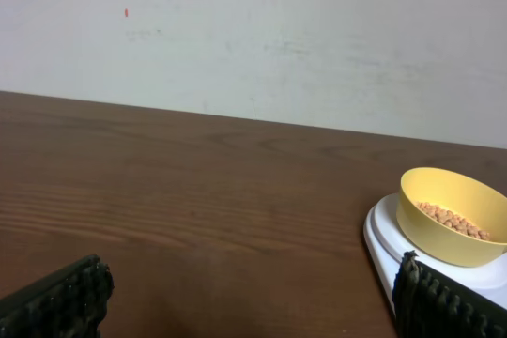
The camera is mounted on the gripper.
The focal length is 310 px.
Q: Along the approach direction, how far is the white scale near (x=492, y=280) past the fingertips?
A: 13.6 cm
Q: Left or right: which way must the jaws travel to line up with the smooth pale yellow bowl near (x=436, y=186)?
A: Right
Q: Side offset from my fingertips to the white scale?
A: 22.0 cm to the right
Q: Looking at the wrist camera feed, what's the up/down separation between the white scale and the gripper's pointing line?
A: 14.3 cm down
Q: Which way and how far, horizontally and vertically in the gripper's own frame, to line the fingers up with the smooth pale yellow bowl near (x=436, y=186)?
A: 21.2 cm to the right and 10.2 cm down
